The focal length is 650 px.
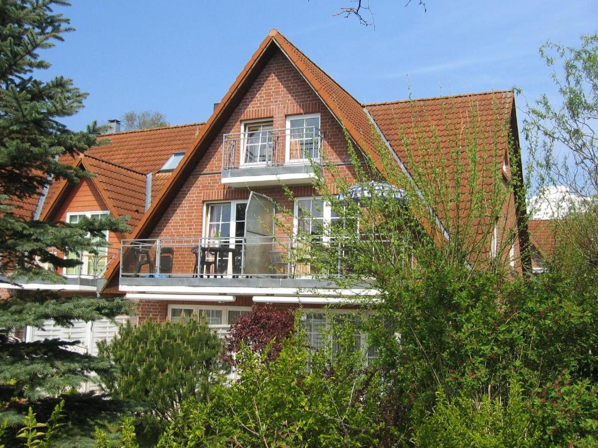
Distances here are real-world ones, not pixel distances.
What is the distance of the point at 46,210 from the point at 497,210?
15327 mm

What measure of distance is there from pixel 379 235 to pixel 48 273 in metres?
4.54

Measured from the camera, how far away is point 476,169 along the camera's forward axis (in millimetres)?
8745

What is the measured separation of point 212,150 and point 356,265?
9.73 m

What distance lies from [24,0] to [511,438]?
7864mm

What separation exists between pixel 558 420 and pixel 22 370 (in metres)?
5.82

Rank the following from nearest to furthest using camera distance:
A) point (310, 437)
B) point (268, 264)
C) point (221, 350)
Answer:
point (310, 437)
point (221, 350)
point (268, 264)

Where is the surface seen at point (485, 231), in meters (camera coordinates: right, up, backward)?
(2.57, -0.10, -8.93)

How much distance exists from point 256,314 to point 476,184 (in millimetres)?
6456

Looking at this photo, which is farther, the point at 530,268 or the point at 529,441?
the point at 530,268

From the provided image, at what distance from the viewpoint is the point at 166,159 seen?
880 inches

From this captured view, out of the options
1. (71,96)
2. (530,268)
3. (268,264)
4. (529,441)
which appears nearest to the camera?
(529,441)

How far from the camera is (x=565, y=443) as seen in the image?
5000 millimetres

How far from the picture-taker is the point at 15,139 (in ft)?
27.2

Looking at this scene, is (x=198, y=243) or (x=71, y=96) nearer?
(x=71, y=96)

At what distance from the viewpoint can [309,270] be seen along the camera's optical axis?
14511 mm

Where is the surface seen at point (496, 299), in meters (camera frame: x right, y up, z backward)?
(1.98, -0.76, -6.51)

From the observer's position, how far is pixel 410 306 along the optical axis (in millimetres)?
6473

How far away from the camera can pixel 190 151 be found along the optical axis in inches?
676

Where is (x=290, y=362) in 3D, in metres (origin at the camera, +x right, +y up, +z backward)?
(-0.08, -1.21, -5.67)

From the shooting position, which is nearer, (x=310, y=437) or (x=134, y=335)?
(x=310, y=437)

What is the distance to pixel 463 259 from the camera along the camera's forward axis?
28.0 feet

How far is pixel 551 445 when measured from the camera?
4.92 m
